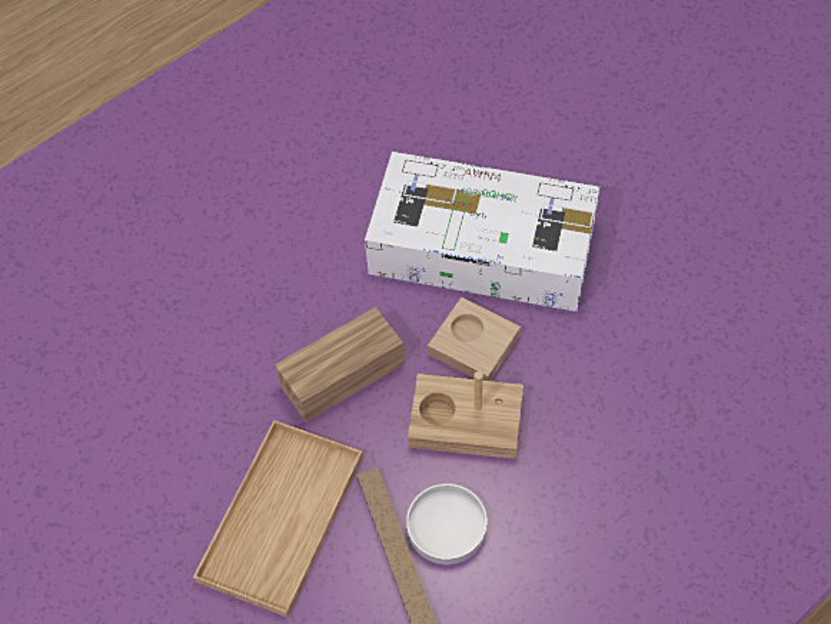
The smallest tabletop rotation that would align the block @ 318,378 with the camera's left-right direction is 33 degrees.
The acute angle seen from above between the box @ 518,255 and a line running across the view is 13 degrees.
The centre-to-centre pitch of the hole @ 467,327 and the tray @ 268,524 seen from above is 23.4 centimeters.
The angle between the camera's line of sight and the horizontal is 58 degrees.
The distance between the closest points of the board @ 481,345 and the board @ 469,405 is 0.6 centimeters.
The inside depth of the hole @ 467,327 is 1.0 centimeters.
